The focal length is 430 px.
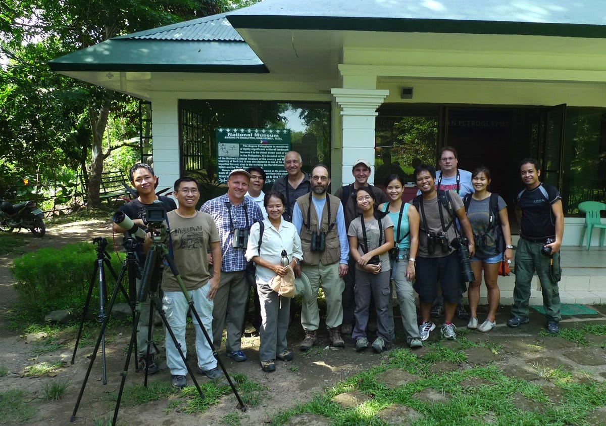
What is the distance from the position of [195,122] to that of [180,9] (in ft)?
32.7

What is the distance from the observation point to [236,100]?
21.6 ft

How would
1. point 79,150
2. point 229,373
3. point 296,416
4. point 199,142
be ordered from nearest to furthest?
1. point 296,416
2. point 229,373
3. point 199,142
4. point 79,150

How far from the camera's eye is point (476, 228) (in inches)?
171

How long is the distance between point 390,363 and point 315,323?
0.82 m

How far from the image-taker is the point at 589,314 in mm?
4996

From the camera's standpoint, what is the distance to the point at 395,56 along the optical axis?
16.0 feet

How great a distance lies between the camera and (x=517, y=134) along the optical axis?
8328 millimetres

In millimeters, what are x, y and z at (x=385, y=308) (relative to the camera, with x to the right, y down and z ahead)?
(782, 899, 4070)

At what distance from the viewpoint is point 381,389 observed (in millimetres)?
3357

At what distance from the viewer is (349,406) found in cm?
318

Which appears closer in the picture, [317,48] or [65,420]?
[65,420]

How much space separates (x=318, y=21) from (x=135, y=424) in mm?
3585

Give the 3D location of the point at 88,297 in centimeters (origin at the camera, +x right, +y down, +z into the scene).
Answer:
(-197, 78, 394)

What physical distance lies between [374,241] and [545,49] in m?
3.04

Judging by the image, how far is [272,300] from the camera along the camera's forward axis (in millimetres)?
3832

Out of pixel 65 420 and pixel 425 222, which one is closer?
pixel 65 420

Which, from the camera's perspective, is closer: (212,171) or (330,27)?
(330,27)

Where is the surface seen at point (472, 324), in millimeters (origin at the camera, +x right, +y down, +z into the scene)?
(1765, 1154, 4465)

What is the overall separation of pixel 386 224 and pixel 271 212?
1087 mm

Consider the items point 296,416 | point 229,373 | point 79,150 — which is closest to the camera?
point 296,416

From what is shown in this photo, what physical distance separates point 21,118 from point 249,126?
694cm

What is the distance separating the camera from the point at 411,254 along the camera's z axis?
13.3 feet
